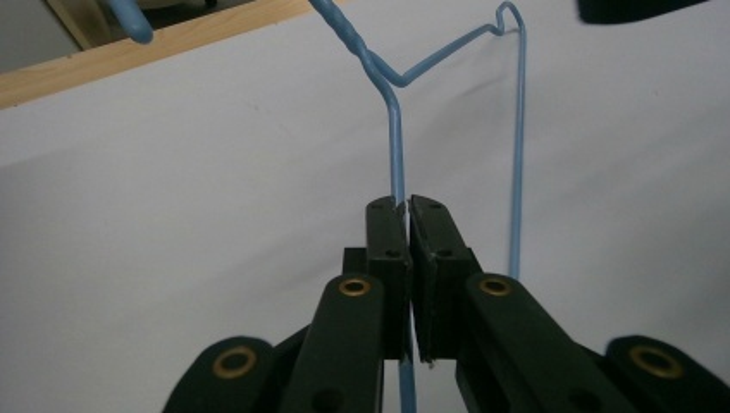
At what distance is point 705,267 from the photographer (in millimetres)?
170

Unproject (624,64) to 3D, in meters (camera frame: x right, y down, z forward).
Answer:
(0.181, -0.099, 0.259)

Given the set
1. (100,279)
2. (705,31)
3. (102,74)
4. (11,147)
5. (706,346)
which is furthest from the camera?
(102,74)

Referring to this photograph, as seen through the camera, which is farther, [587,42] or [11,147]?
[587,42]

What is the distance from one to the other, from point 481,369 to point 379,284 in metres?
0.024

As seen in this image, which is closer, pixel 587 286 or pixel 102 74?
pixel 587 286

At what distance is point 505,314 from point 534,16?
31.6cm

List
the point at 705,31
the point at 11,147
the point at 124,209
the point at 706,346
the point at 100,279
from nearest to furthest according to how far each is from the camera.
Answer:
the point at 706,346
the point at 100,279
the point at 124,209
the point at 11,147
the point at 705,31

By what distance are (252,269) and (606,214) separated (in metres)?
0.181

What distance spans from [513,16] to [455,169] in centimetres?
17.6

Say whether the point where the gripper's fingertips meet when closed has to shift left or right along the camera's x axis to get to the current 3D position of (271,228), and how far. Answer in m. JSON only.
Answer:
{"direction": "left", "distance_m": 0.059}

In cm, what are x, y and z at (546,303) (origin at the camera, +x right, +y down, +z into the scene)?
(8.0, 4.3, 16.4)

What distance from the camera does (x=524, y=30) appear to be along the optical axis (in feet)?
0.947

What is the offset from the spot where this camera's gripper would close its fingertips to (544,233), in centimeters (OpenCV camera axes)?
(8.0, 0.6, 7.1)

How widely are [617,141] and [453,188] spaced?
104 millimetres

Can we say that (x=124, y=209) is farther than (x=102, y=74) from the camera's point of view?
No

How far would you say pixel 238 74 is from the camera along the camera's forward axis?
0.903 feet

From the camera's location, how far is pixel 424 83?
258 millimetres

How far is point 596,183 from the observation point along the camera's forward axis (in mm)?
201

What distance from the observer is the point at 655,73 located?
25.2 centimetres

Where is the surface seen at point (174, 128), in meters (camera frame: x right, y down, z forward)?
(-0.125, -0.052, 0.245)

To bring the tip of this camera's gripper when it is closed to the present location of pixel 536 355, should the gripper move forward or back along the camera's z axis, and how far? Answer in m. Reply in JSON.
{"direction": "back", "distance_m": 0.061}

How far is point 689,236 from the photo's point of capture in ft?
0.590

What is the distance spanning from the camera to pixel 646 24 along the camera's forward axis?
0.937ft

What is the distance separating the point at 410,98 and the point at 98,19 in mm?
1669

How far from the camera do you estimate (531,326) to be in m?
0.059

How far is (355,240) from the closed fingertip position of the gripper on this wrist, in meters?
0.077
